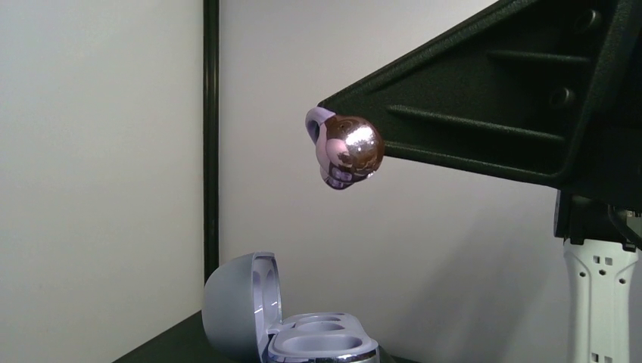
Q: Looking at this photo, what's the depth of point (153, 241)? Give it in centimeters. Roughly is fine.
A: 75 cm
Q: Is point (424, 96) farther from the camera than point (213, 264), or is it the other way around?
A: point (213, 264)
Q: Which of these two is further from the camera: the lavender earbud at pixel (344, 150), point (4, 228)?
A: point (4, 228)
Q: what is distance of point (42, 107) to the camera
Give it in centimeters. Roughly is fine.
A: 53 cm
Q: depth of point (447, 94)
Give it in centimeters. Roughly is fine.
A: 10 cm
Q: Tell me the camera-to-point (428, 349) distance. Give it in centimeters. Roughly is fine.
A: 72 cm
